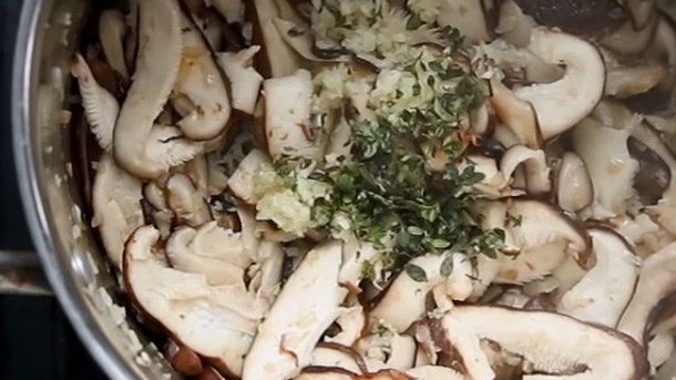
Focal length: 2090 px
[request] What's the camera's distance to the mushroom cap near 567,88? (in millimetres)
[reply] Estimated at 622mm.
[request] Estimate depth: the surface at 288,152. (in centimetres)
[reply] 61.7cm, roughly.
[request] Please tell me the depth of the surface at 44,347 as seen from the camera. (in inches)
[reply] Close to 24.2in.
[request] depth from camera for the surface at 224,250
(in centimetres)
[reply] Approximately 61.1cm.
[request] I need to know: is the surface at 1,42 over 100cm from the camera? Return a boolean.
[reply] false
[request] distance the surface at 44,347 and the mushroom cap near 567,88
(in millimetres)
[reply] Estimated: 172mm.
